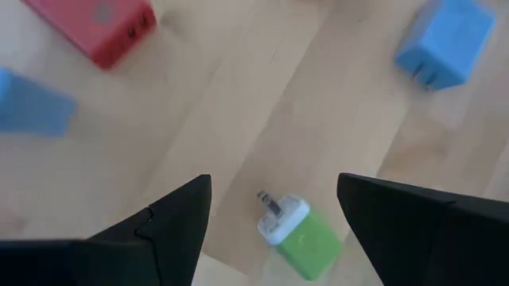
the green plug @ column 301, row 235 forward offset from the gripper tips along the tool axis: 2.6 centimeters.
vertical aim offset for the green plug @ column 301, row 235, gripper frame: Down 4.8 centimeters.
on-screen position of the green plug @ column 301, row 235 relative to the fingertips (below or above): Below.
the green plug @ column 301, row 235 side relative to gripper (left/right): Right.
